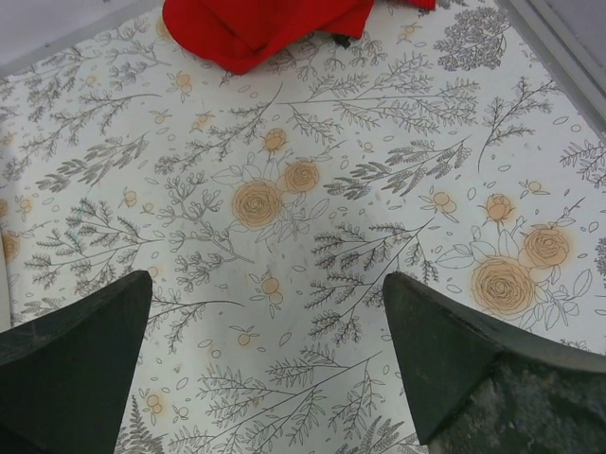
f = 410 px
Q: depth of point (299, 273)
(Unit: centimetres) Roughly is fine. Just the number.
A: 30
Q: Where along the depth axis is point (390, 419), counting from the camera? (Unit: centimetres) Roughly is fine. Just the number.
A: 27
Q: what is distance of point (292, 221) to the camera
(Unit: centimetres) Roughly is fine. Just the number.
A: 31
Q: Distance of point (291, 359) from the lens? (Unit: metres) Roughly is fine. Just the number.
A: 0.28
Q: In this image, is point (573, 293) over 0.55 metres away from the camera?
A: no
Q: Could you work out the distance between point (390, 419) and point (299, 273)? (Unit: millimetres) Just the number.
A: 112
